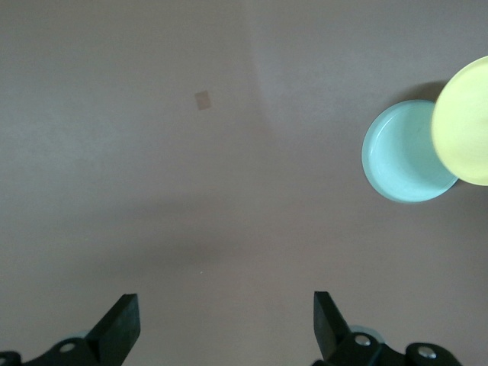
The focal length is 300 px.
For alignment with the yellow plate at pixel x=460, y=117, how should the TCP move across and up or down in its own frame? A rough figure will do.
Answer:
30 cm right; 13 cm up
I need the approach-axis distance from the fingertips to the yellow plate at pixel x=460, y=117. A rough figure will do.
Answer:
25 cm
